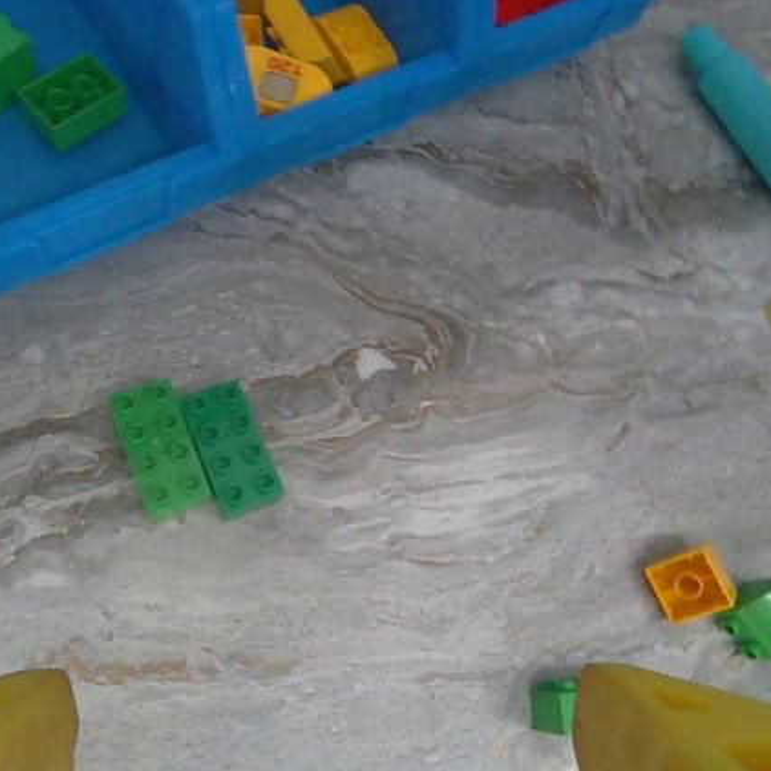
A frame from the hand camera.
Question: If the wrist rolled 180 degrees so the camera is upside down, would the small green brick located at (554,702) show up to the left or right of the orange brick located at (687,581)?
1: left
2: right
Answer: 2

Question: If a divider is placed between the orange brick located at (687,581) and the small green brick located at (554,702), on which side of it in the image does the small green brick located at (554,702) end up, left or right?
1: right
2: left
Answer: 2

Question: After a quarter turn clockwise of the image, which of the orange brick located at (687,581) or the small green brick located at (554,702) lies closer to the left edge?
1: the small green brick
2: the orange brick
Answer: 1

